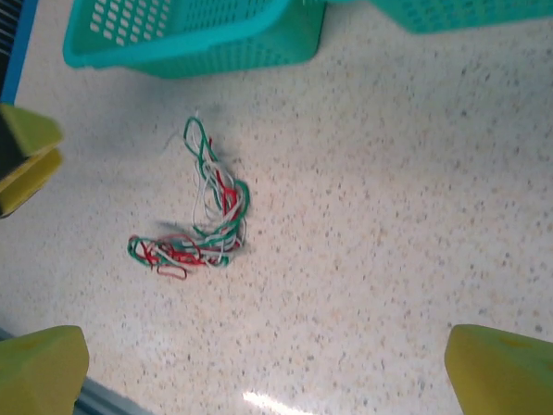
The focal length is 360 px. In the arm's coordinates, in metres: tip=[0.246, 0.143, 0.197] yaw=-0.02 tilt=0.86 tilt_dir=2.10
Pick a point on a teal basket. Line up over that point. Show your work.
Teal basket: at (160, 29)
Where the gripper would land: (406, 313)
Gap right in the image ≈ -0.232 m
Gap up in the image ≈ 0.313 m
Image right, in the arm's axes = (cos(yaw), sin(yaw)) = (cos(-0.02), sin(-0.02)) = (1.000, -0.020)
Image up, in the arm's axes = (-sin(yaw), cos(yaw)) = (0.020, 1.000)
Move = gap right × image right + gap up × image up = -0.232 × (1.000, -0.020) + 0.313 × (0.020, 1.000) = (-0.226, 0.318) m
Goal = tip + move = (0.246, 0.143) + (-0.226, 0.318) = (0.020, 0.461) m
Length of the move = √((-0.226)² + 0.318²) = 0.390 m
Lined up before the move (within 0.02 m)? 0.390 ≥ 0.02, so no
